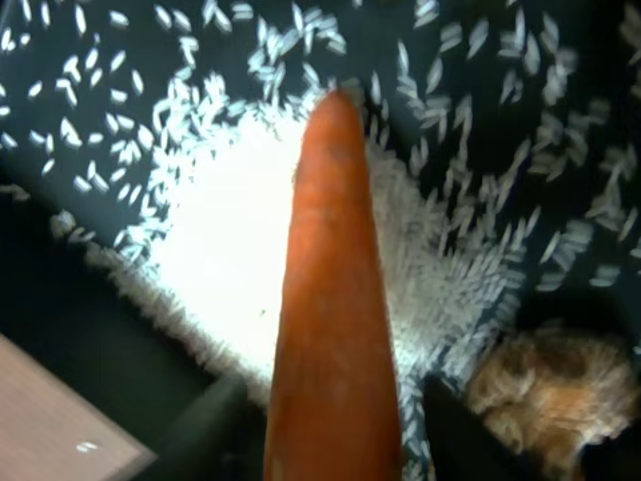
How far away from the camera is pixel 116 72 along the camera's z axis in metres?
0.15

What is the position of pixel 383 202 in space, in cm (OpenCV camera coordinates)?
(2.0, -1.2, 13.9)

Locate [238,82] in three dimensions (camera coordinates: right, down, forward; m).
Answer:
(-0.027, -0.052, 0.143)

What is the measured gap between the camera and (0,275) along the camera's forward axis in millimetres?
152

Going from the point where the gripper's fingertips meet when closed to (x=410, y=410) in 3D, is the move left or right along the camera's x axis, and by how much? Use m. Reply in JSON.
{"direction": "right", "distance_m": 0.029}

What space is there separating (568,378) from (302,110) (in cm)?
11.2

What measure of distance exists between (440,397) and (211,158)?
10.9cm

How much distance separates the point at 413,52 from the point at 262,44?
0.05 m

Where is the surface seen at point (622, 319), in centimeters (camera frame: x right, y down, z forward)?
(9.1, 2.4, 12.7)

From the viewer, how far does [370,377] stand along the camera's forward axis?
0.07 m

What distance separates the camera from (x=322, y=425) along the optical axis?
0.07m

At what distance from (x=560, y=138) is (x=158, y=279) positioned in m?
0.14

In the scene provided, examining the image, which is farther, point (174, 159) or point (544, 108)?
point (174, 159)

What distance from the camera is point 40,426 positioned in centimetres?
20.1

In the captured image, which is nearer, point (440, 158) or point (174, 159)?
point (440, 158)

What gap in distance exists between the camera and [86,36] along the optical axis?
0.505 feet

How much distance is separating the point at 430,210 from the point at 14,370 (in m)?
0.20

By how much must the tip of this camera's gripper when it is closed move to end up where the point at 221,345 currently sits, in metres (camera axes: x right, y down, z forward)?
(-0.040, 0.006, 0.069)

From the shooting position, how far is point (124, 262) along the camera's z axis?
16.9 cm

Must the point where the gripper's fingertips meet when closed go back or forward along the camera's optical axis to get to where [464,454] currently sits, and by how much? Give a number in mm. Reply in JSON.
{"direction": "back", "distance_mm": 29}

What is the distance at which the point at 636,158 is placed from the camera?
0.12 metres

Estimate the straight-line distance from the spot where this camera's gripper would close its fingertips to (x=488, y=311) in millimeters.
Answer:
67

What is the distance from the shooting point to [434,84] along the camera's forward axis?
0.13 metres

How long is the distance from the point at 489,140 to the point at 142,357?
140 mm

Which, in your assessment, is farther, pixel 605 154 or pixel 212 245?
pixel 212 245
